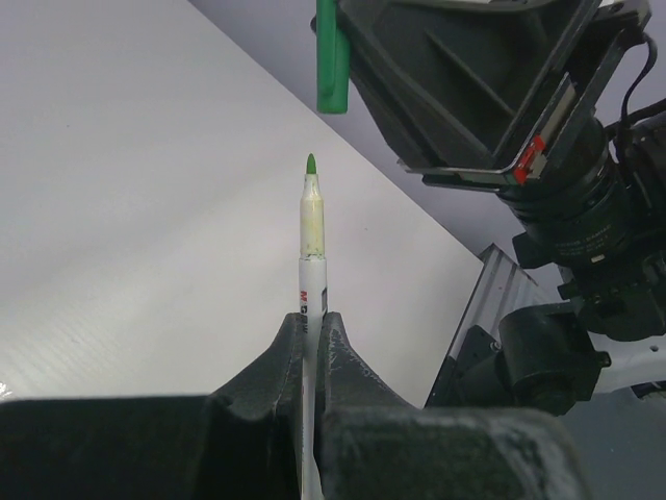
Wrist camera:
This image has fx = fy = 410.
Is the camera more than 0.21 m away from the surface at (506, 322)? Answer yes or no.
Yes.
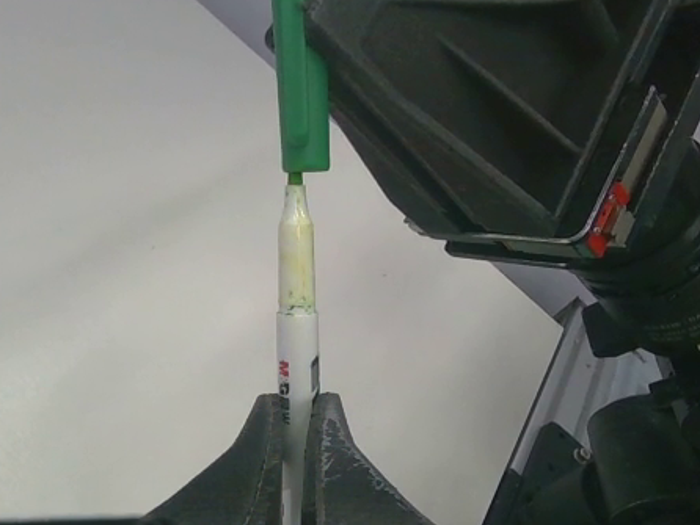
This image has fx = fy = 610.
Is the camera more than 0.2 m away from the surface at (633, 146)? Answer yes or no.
No.
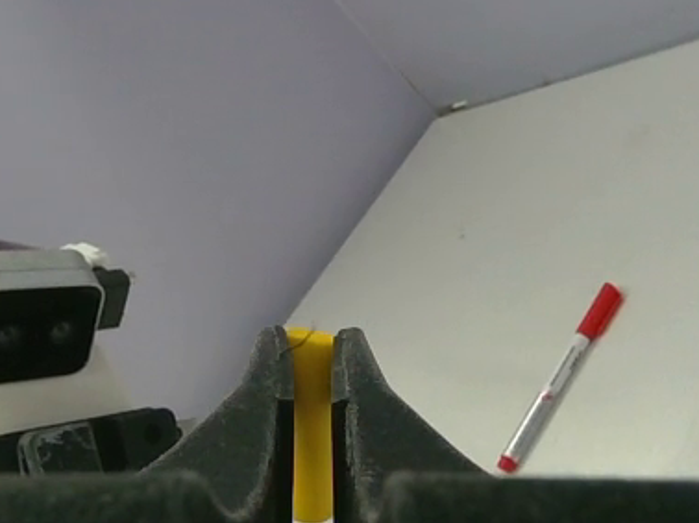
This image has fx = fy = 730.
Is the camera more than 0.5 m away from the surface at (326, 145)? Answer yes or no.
Yes.
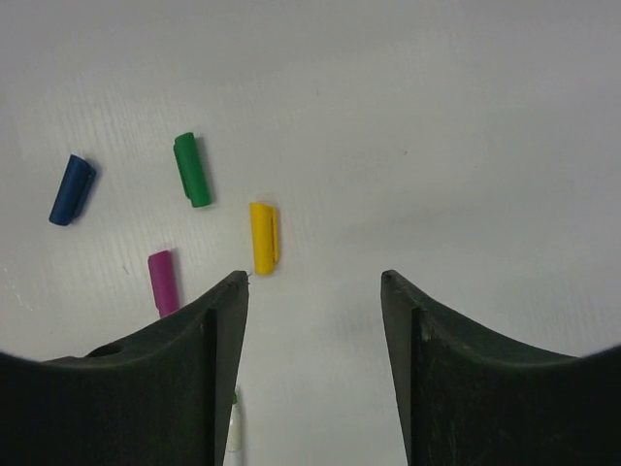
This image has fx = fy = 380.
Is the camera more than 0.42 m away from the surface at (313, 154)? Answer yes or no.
No.
